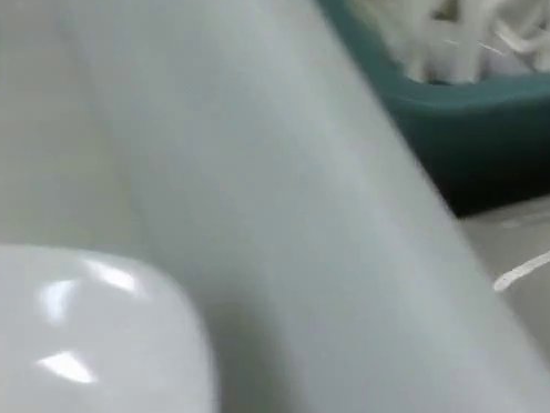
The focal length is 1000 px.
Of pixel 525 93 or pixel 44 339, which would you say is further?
pixel 525 93

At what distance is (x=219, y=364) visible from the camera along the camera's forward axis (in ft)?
1.19

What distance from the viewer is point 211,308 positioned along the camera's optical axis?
0.36 metres

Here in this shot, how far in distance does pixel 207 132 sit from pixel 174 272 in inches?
2.62

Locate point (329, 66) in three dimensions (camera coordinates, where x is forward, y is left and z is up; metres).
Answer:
(0.298, -0.016, 0.042)

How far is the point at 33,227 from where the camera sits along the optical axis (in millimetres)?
421

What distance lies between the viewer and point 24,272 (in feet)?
0.95

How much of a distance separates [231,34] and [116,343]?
0.11 meters

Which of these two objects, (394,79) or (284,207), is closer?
(284,207)

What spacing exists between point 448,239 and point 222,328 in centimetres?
12.1

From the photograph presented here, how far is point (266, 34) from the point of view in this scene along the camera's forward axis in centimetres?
31.0

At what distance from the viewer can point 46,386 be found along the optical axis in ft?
0.93

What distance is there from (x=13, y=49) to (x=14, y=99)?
0.118ft

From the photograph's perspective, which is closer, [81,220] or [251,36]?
[251,36]

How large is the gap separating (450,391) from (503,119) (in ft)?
0.70

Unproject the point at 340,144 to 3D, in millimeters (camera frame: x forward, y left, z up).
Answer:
(279, -18, 17)

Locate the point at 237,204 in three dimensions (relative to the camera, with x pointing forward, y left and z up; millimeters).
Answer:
(336, 12, 1)

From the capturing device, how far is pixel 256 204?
0.32 metres

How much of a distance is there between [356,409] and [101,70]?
23.6 cm

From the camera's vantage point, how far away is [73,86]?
483 millimetres

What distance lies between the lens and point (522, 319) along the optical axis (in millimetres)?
424
